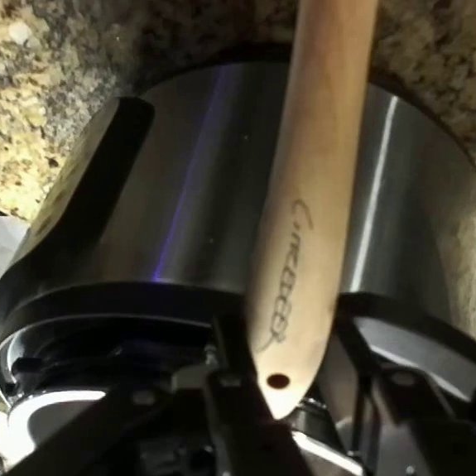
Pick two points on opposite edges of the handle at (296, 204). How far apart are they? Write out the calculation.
Actual size ~ 2.1 cm
Edges: (265, 200), (349, 213)
Apparent size = sqrt((349 - 265)**2 + (213 - 200)**2) = 85 px
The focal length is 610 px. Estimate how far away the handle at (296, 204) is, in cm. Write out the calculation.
Distance from the camera = focal length * actual size / apparent size = 610 * 2.1 / 85 = 15.1 cm
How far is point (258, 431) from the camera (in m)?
0.102
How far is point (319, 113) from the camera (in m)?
0.150
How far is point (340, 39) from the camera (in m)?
0.152
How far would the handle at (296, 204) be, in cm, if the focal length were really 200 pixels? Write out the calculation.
Distance from the camera = focal length * actual size / apparent size = 200 * 2.1 / 85 = 4.9 cm
